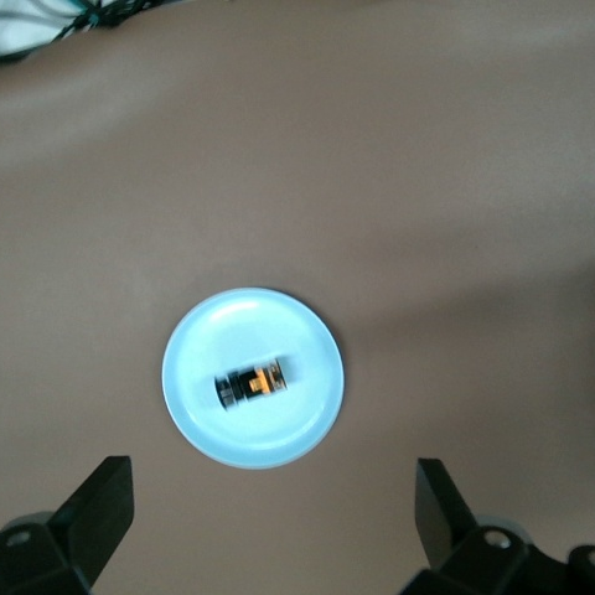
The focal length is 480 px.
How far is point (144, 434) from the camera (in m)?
0.514
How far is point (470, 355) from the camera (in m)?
0.498
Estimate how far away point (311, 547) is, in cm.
52.1
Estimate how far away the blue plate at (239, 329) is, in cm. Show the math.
Physical span ≈ 18.5 cm
Opposite edges: (163, 378), (343, 378)
Span in pixels = 343 − 163 = 180 px
Depth = focal length × physical span / span in pixels = 480 × 18.5 / 180 = 49.3 cm
